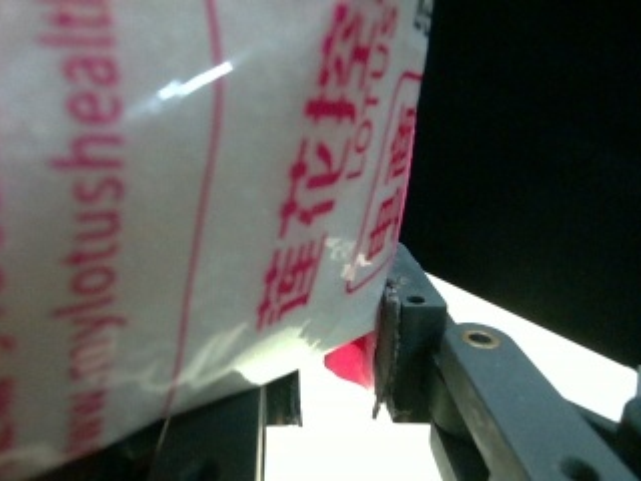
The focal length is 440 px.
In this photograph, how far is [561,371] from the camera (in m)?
0.285

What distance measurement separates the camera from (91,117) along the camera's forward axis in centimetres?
4.1

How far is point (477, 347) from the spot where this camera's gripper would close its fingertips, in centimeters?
4.6

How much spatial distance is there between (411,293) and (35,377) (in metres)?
0.064

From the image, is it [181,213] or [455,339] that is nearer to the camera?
[181,213]

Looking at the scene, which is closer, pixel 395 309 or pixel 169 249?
pixel 169 249

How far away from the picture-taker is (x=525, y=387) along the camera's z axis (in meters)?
0.068

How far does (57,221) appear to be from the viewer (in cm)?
4.2

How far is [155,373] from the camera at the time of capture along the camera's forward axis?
0.057 m

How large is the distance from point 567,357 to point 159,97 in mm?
329

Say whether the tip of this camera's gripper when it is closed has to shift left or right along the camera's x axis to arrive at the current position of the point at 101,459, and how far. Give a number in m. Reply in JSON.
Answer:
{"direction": "left", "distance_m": 0.032}

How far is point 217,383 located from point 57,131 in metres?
0.041

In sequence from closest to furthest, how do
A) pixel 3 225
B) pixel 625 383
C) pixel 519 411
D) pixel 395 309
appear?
pixel 3 225, pixel 519 411, pixel 395 309, pixel 625 383

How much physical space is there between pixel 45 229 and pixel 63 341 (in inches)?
0.54

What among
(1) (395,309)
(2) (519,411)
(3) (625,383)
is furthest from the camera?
(3) (625,383)

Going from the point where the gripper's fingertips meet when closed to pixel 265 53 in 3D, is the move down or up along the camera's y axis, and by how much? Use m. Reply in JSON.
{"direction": "up", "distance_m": 0.029}

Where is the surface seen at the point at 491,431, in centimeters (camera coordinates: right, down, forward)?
(2.3, 2.6, 6.1)

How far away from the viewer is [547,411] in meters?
0.063

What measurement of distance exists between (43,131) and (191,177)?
1.5cm

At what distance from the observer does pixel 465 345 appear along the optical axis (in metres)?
0.078

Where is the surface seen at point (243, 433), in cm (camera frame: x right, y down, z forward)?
(-1.0, 2.6, 5.7)

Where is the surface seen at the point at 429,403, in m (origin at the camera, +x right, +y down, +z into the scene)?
(0.020, 0.031, 0.083)

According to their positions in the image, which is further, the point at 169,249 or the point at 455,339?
the point at 455,339

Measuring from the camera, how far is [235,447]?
55 millimetres

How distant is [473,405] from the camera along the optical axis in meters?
0.067

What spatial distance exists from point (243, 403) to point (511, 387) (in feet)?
0.133

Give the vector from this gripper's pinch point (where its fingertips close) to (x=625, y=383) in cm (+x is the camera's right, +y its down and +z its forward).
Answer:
(19.3, 8.4, 17.5)
